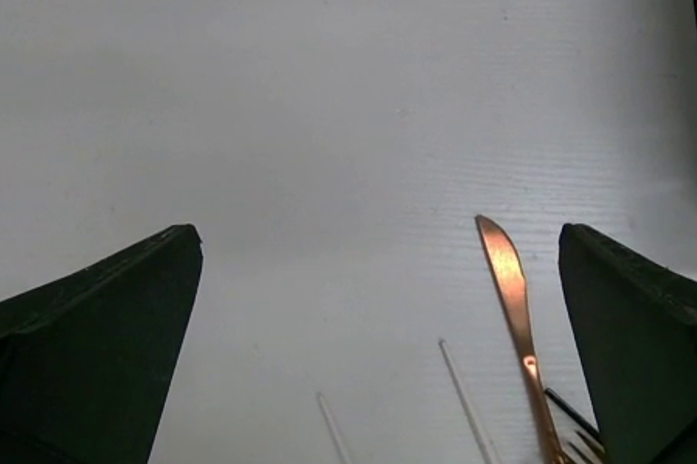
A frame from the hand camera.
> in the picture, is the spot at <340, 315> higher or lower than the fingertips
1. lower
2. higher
1. lower
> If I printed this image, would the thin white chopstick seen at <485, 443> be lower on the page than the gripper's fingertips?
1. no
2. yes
2. yes
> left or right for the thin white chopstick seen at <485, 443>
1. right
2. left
1. right
